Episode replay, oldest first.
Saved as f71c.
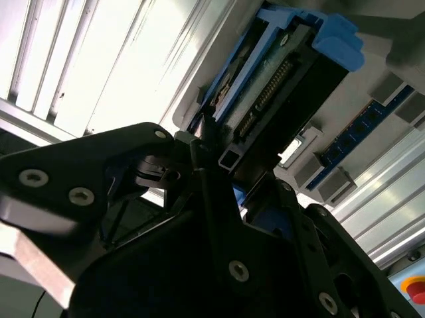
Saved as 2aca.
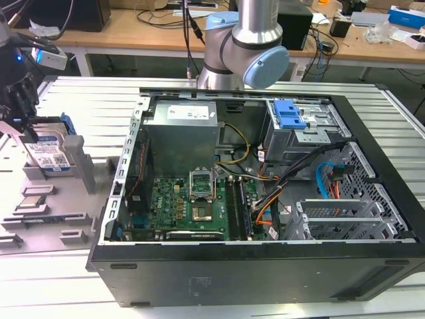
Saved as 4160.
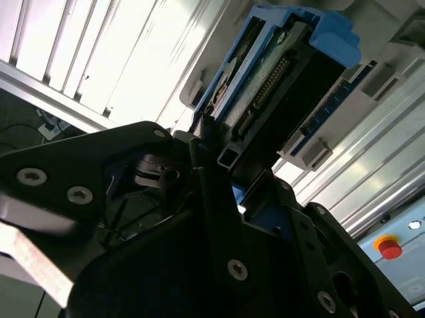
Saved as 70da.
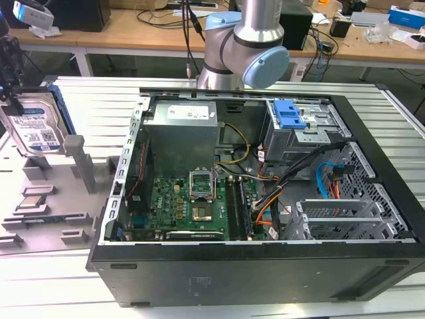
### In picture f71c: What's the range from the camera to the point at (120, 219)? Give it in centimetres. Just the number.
123.7

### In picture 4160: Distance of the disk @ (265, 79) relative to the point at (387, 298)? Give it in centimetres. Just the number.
9.1

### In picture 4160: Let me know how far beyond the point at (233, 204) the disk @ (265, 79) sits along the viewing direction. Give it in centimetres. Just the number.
2.8

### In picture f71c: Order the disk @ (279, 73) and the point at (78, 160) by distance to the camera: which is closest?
point at (78, 160)

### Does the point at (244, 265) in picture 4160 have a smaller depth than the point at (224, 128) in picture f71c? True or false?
true

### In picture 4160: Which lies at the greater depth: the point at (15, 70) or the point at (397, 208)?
point at (397, 208)

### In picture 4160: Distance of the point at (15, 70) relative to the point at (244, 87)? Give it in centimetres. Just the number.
31.9

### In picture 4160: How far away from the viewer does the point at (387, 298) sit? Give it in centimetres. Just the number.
8.3

